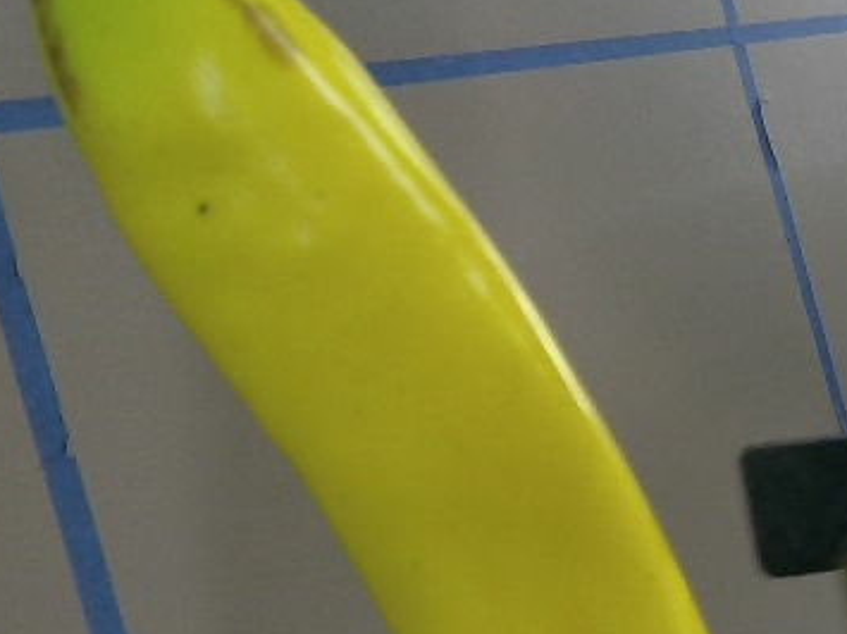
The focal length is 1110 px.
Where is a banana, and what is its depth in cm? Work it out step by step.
Pixel: (277, 199)
Edge pixels: (287, 457), (534, 313)
Size in pixels = √((534 - 287)² + (457 - 313)²) = 286 px
Physical size ≈ 3.3 cm
Depth = focal length × physical size / size in pixels = 1110 × 3.3 / 286 = 12.8 cm
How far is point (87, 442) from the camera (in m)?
0.338
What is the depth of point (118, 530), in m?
0.339
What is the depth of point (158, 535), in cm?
34.7
